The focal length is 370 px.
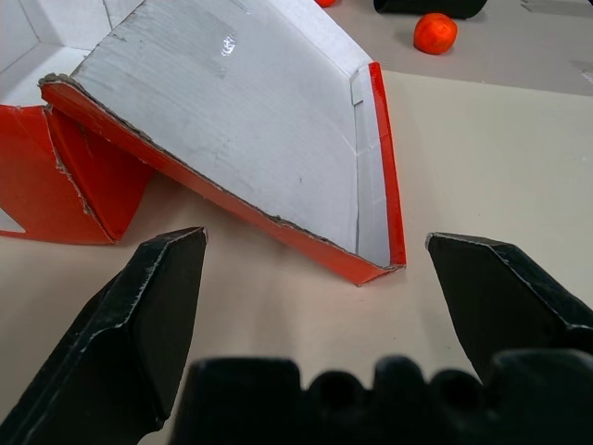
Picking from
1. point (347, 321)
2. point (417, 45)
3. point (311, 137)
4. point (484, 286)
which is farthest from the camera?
point (417, 45)

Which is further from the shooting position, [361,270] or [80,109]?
[361,270]

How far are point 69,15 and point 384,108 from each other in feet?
0.78

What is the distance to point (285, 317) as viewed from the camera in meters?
0.15

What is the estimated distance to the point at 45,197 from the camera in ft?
0.48

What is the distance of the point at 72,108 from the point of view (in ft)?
0.37

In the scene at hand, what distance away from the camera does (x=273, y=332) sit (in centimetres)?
14.9

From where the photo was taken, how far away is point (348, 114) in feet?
0.88

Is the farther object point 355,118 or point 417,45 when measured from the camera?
point 417,45

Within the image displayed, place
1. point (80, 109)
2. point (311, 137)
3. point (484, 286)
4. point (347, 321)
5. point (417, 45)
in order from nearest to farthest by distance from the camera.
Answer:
1. point (484, 286)
2. point (80, 109)
3. point (347, 321)
4. point (311, 137)
5. point (417, 45)

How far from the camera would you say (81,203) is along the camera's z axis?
148mm

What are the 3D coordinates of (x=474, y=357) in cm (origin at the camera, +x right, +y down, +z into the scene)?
(4.0, 3.0, 7.9)

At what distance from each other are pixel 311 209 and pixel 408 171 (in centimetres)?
8.5

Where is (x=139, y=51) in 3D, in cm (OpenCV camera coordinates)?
(-6.2, -6.9, 14.7)

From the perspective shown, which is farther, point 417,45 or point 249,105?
point 417,45

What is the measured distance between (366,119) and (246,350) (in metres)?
0.18

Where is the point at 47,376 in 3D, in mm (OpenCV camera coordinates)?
(-35, 22, 52)

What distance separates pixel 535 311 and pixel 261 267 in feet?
0.39

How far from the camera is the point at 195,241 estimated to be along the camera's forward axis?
9.1 cm

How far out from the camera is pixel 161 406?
2.56 inches

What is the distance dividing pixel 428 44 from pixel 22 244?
37.5cm

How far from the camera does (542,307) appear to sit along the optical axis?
0.204 feet
